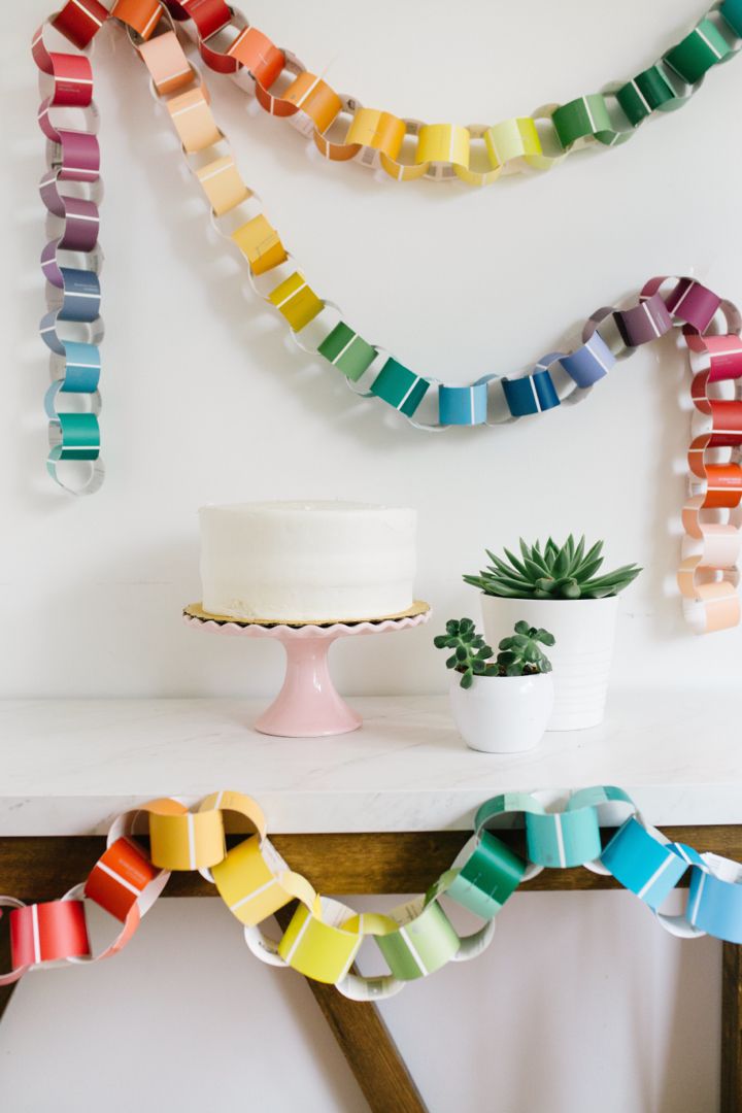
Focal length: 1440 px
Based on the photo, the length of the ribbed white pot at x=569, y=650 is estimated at 0.14 m.
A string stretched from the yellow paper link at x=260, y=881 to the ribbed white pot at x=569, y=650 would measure 0.41 m.
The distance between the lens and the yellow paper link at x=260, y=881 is 1.26 m.
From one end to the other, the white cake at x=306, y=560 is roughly 0.21 m.
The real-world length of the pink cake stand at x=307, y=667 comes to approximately 0.24 m.
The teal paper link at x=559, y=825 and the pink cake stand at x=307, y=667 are 0.35 m apart.
